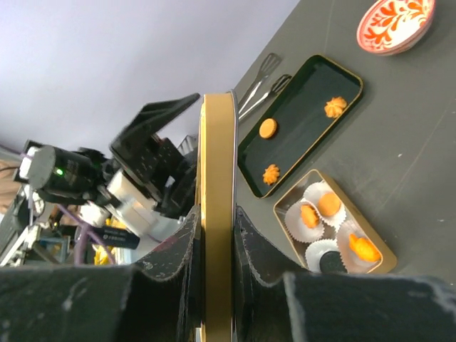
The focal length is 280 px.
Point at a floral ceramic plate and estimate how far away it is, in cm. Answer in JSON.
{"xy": [393, 25], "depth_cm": 48.7}
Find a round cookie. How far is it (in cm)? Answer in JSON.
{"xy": [268, 127], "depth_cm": 66.4}
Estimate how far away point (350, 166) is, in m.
0.49
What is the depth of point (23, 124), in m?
0.80
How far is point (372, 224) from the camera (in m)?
0.44
